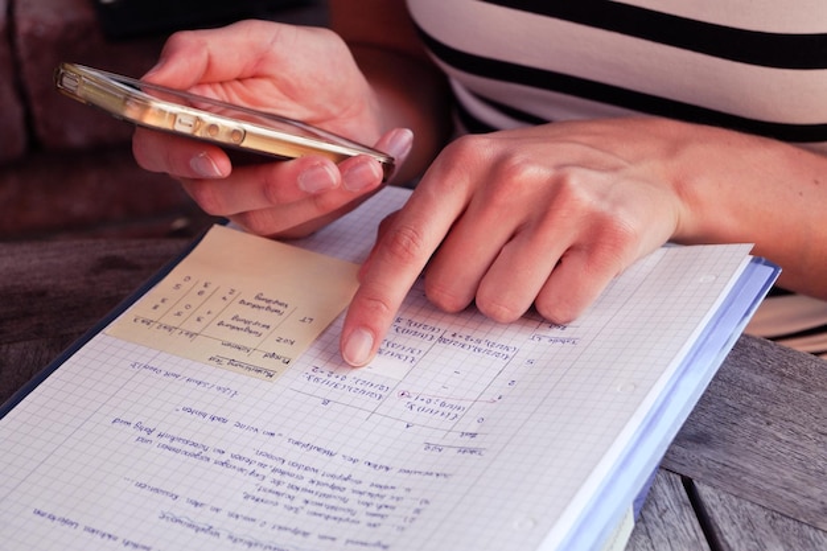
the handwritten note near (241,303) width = 0.06 m
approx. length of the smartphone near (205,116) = 0.13 m
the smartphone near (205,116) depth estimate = 0.57 m
